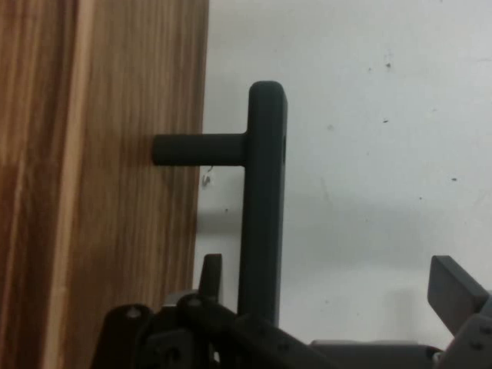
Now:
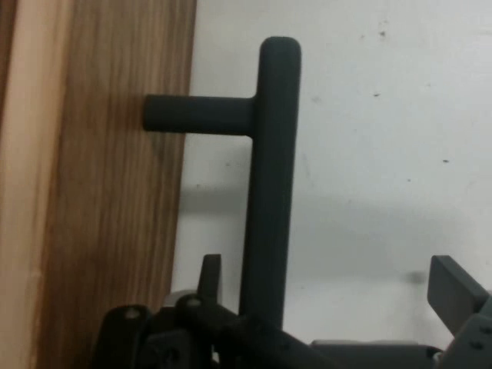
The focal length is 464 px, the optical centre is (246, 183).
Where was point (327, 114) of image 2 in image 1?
[340, 140]
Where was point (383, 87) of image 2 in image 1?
[390, 113]
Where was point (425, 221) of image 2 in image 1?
[436, 235]
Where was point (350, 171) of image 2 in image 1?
[363, 191]
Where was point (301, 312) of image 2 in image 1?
[324, 323]
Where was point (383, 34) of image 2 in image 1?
[388, 65]
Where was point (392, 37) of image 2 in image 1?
[397, 68]
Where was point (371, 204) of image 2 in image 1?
[385, 220]
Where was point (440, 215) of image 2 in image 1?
[450, 229]
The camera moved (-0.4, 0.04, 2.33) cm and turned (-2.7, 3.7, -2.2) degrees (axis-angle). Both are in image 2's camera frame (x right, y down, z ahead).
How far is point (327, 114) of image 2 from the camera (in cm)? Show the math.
Same point in image 1: (340, 140)
Lens distortion: small
Without the rotation = (340, 140) rotated by (2.7, -3.7, 2.2) degrees = (312, 121)
Parallax in x = 312 - 327 = -15 px
Pixels from centre = 312 - 246 = 66 px
Depth = (focal length * move right - pixels from centre * move ahead) / parallax = (464 * (-0.4) - 66 * 2.33) / (-15) = (-185.6 - 153.78) / (-15) = -339.38 / (-15) = 22.6 cm
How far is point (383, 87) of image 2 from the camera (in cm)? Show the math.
Same point in image 1: (390, 113)
Lens distortion: small
Without the rotation = (390, 113) rotated by (2.7, -3.7, 2.2) degrees = (362, 97)
Parallax in x = 362 - 383 = -21 px
Pixels from centre = 362 - 246 = 116 px
Depth = (focal length * move right - pixels from centre * move ahead) / parallax = (464 * (-0.4) - 116 * 2.33) / (-21) = (-185.6 - 270.28) / (-21) = -455.88 / (-21) = 21.7 cm
